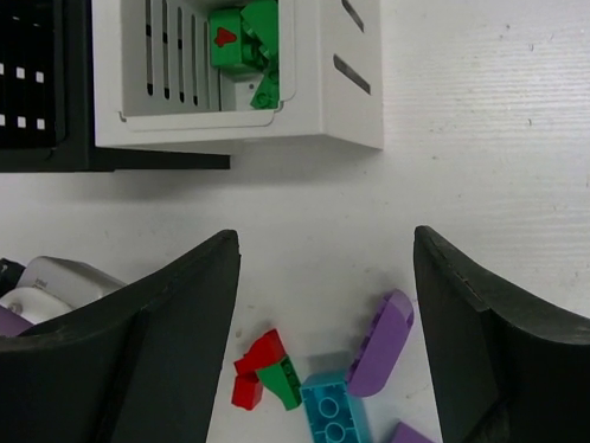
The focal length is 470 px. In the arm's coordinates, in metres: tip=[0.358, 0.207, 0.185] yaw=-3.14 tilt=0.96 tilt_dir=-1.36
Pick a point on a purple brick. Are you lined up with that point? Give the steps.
Purple brick: at (380, 340)
Spot straight below the gripper: (404, 219)
Offset right in the image ≈ -0.010 m
Offset up in the image ≈ -0.070 m
Image right, in the arm's axes = (cos(yaw), sin(yaw)) = (cos(-3.14), sin(-3.14)) = (-1.000, -0.002)
Image up, in the arm's axes = (-sin(yaw), cos(yaw)) = (0.002, -1.000)
Move = offset right × image right + offset up × image up = -0.010 × (-1.000, -0.002) + (-0.070) × (0.002, -1.000) = (0.010, 0.070) m
Target = tip + move = (0.358, 0.207) + (0.010, 0.070) = (0.368, 0.277) m
Distance to move = √(0.010² + 0.070²) = 0.071 m
Lined up (within 0.02 m)? 0.071 ≥ 0.02, so no
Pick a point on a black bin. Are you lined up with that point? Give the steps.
Black bin: at (8, 45)
Spot straight below the gripper: (404, 219)
Offset right in the image ≈ -0.213 m
Offset up in the image ≈ 0.104 m
Image right, in the arm's axes = (cos(yaw), sin(yaw)) = (cos(-3.14), sin(-3.14)) = (-1.000, -0.002)
Image up, in the arm's axes = (-sin(yaw), cos(yaw)) = (0.002, -1.000)
Move = offset right × image right + offset up × image up = -0.213 × (-1.000, -0.002) + 0.104 × (0.002, -1.000) = (0.213, -0.104) m
Target = tip + move = (0.358, 0.207) + (0.213, -0.104) = (0.571, 0.103) m
Distance to move = √(0.213² + (-0.104)²) = 0.237 m
Lined up (within 0.02 m)? 0.237 ≥ 0.02, so no
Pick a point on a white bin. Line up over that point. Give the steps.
White bin: at (358, 32)
Spot straight below the gripper: (404, 219)
Offset right in the image ≈ -0.010 m
Offset up in the image ≈ 0.098 m
Image right, in the arm's axes = (cos(yaw), sin(yaw)) = (cos(-3.14), sin(-3.14)) = (-1.000, -0.002)
Image up, in the arm's axes = (-sin(yaw), cos(yaw)) = (0.002, -1.000)
Move = offset right × image right + offset up × image up = -0.010 × (-1.000, -0.002) + 0.098 × (0.002, -1.000) = (0.010, -0.098) m
Target = tip + move = (0.358, 0.207) + (0.010, -0.098) = (0.368, 0.109) m
Distance to move = √(0.010² + (-0.098)²) = 0.099 m
Lined up already (within 0.02 m)? 0.099 ≥ 0.02, so no
